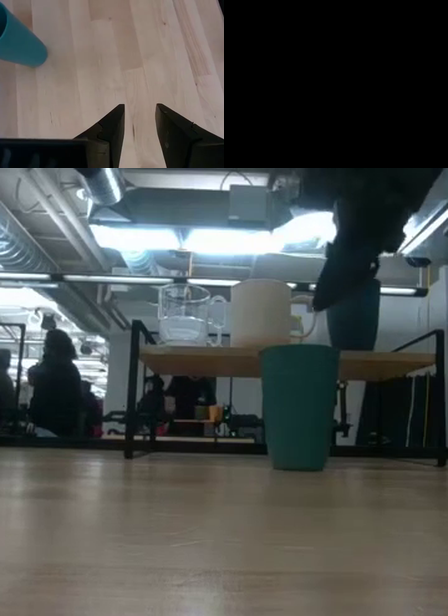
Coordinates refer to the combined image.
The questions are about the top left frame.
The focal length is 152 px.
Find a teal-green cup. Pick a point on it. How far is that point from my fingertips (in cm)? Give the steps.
Where the fingertips would meet: at (140, 112), depth ≈ 11.0 cm
Teal-green cup: at (4, 39), depth ≈ 21.5 cm
Ahead = object depth - fingertip depth = 21.5 - 11.0 = 10.5 cm
Right of the fingertips ≈ -18.6 cm
Down from the fingertips ≈ -8.6 cm
Total distance = sqrt(ahead^2 + right^2 + down^2) = sqrt(10.5^2 + (-18.6)^2 + (-8.6)^2) = 23.0 cm
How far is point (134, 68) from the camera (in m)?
0.313
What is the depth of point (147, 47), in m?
0.319
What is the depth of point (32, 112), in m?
0.316
